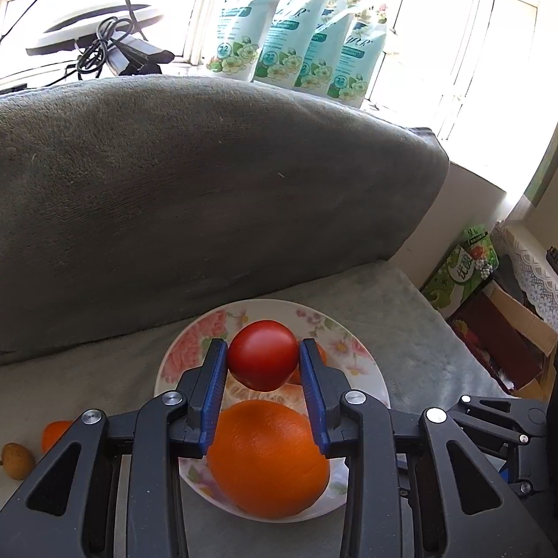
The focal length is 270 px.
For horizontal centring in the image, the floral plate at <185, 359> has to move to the right.
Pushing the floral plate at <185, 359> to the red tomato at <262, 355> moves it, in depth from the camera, closer
